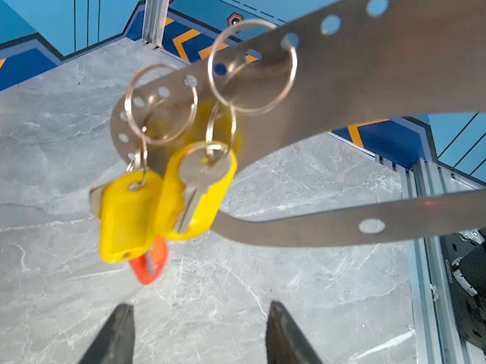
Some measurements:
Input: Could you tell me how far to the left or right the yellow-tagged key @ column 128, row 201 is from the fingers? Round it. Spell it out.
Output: Left two centimetres
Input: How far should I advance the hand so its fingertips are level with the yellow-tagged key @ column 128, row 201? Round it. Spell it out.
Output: Two centimetres
